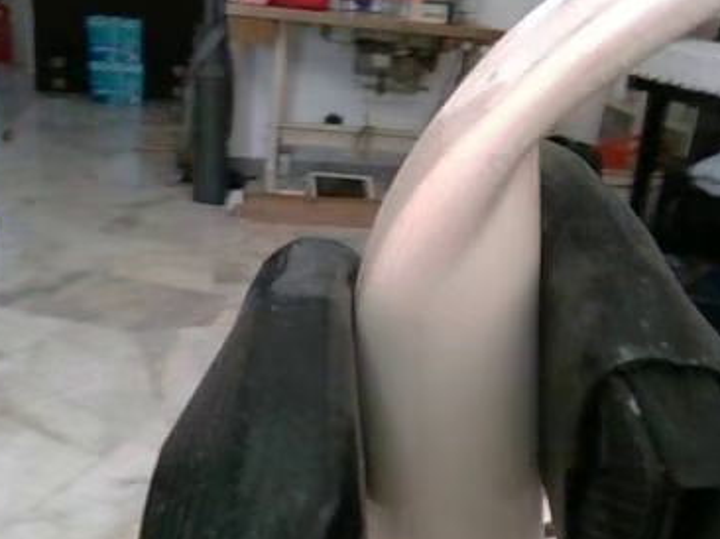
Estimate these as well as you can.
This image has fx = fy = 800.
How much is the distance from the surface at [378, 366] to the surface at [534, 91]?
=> The distance from the surface at [378, 366] to the surface at [534, 91] is 3.0 cm.
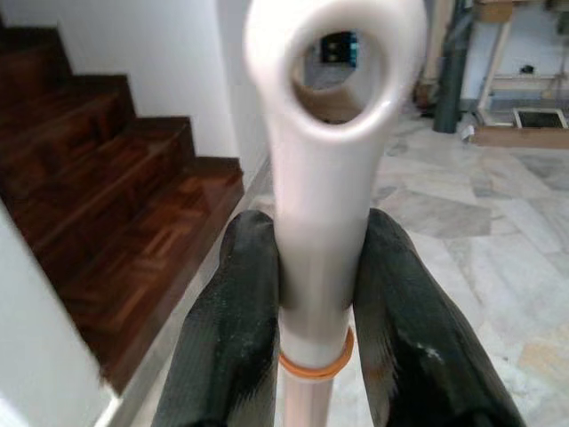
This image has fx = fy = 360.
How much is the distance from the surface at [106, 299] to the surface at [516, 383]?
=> The distance from the surface at [106, 299] to the surface at [516, 383] is 97.7 cm.
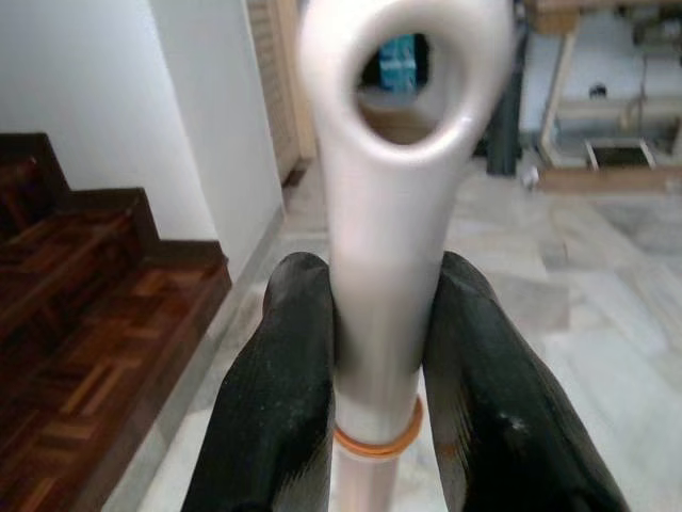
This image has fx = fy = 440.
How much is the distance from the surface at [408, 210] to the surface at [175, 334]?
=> The distance from the surface at [408, 210] to the surface at [175, 334] is 98.8 cm.
